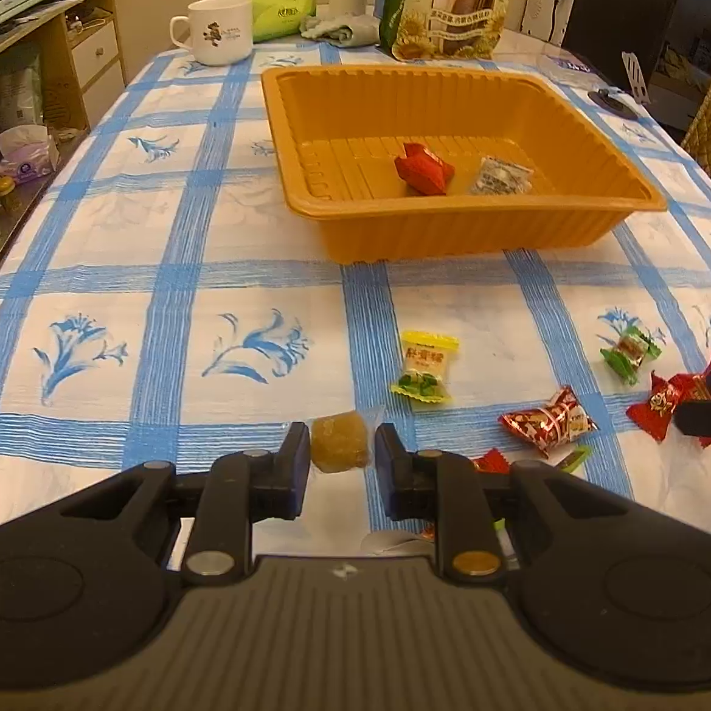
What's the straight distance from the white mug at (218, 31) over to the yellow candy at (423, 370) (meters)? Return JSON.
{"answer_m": 0.49}
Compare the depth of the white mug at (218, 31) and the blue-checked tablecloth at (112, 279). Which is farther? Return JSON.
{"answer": "white mug"}
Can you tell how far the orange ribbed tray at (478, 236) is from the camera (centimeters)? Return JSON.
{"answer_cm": 28}
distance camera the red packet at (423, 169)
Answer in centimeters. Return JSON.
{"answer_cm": 32}
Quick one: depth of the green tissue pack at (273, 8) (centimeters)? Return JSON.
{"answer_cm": 54}
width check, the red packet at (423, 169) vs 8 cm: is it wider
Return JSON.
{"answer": false}
